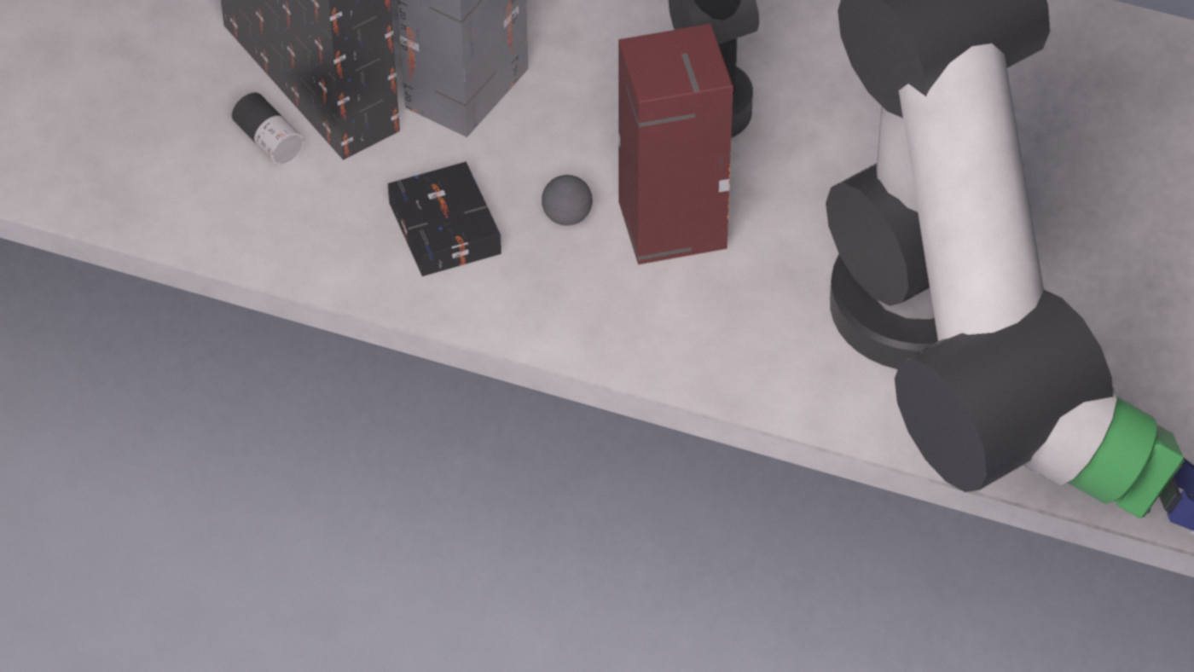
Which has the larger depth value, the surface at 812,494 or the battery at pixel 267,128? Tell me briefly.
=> The surface at 812,494, by depth.
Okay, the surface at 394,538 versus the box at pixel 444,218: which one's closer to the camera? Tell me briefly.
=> The box at pixel 444,218 sits closer.
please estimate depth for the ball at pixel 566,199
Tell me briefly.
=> It's roughly 9.7 feet from the lens.
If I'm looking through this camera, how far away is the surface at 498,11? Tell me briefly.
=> It's roughly 9.8 feet from the lens.
